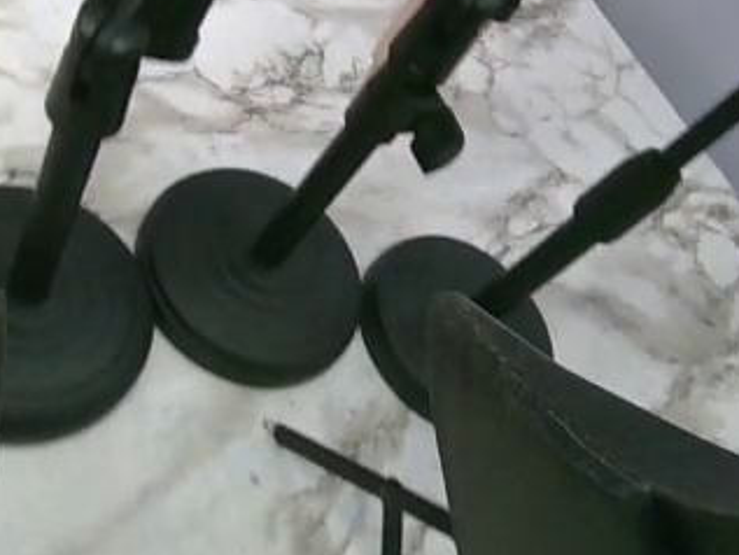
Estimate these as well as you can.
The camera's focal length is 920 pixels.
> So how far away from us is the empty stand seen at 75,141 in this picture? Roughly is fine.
Somewhere near 11 inches.
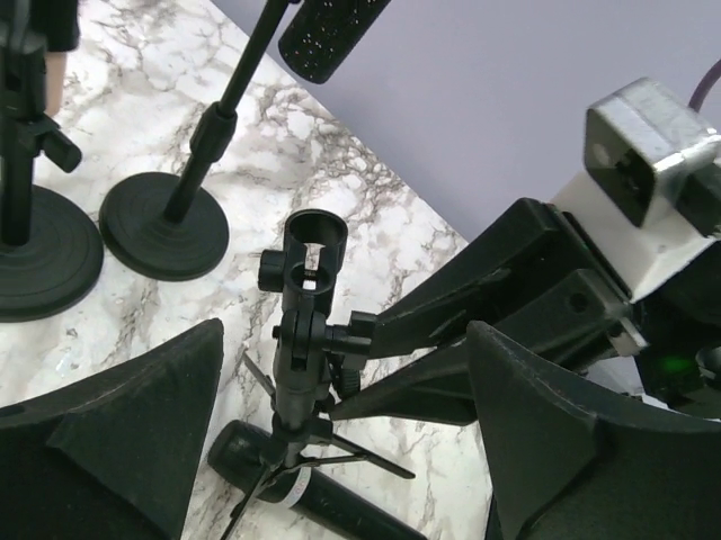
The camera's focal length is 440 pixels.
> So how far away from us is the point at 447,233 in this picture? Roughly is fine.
Somewhere near 26 inches.
